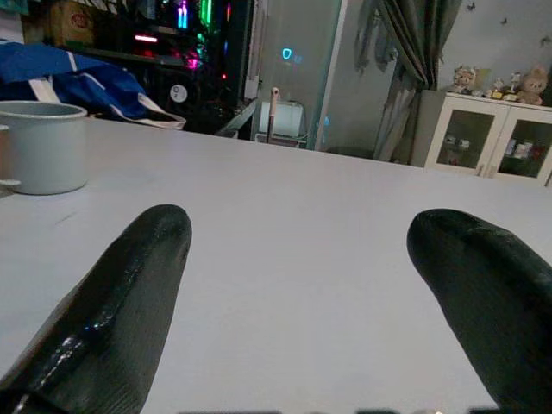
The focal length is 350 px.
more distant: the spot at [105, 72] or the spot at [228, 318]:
spot at [105, 72]
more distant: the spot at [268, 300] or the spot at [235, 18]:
spot at [235, 18]
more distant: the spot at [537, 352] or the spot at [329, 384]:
spot at [329, 384]
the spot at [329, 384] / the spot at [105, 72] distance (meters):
0.878
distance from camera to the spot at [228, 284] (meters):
0.244
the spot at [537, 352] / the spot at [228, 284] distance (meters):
0.201
